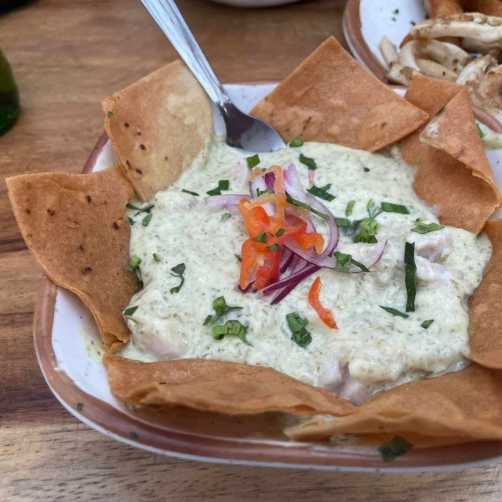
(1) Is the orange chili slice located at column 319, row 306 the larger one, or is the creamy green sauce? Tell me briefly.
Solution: It's the creamy green sauce.
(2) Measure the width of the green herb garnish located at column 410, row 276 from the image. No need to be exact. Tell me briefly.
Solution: Close to 3 millimetres.
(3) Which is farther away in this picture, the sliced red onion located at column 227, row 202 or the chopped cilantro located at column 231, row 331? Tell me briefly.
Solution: My answer is the sliced red onion.
